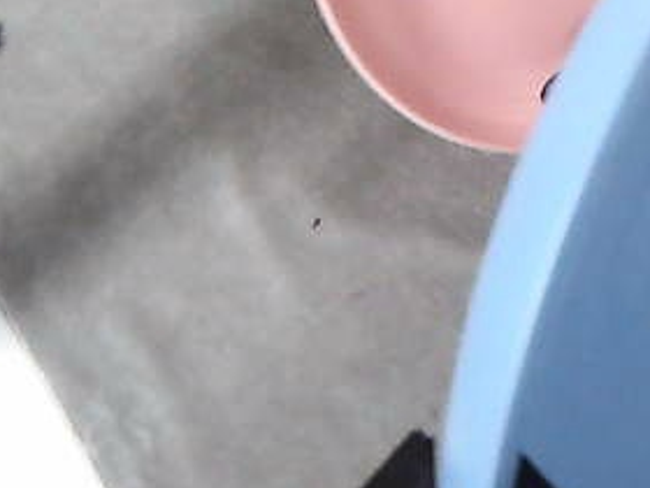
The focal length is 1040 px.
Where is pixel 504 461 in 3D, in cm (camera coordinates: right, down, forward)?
(1.6, 1.9, 9.2)

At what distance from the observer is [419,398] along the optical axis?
1.468 ft

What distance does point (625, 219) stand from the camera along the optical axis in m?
0.129

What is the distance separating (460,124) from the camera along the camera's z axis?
1.357 feet

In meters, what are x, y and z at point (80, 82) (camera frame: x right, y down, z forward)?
(-0.130, -0.087, 0.580)

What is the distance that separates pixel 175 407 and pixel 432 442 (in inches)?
15.34

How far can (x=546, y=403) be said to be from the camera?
128 mm

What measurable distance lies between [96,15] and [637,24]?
53.6cm

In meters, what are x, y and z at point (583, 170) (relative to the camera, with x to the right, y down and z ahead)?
(0.022, -0.006, 0.086)

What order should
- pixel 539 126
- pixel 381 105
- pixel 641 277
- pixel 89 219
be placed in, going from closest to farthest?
pixel 539 126
pixel 641 277
pixel 381 105
pixel 89 219

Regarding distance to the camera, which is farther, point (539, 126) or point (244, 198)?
point (244, 198)

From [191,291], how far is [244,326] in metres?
0.035

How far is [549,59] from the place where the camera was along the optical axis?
1.422 ft

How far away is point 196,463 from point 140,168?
155 mm

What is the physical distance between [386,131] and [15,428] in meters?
0.228

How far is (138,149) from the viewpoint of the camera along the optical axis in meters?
0.551

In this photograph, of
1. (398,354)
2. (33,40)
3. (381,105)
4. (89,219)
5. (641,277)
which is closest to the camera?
(641,277)

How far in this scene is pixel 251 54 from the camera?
0.540 meters

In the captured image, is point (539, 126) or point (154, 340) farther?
point (154, 340)

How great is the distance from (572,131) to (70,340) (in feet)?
1.534

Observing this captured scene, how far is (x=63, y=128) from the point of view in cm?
57.5

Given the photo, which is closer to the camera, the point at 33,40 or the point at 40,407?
the point at 40,407

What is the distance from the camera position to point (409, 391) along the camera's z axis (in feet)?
1.476
